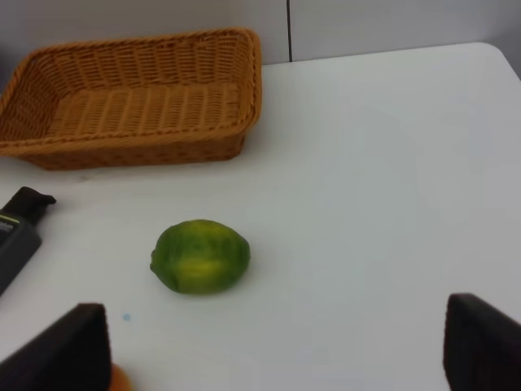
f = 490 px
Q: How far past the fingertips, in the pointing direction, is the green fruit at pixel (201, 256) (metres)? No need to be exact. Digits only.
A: 0.25
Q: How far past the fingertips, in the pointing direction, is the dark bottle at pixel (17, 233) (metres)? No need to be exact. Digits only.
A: 0.32
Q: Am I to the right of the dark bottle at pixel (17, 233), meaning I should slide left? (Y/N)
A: Y
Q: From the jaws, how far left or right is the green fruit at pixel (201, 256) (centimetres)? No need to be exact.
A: 4 to the left
